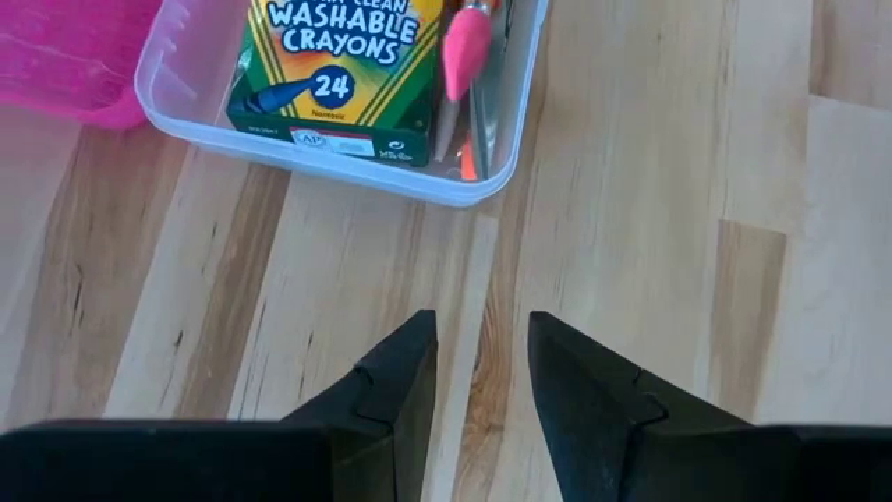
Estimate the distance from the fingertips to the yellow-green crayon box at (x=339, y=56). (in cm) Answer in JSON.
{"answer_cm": 11}

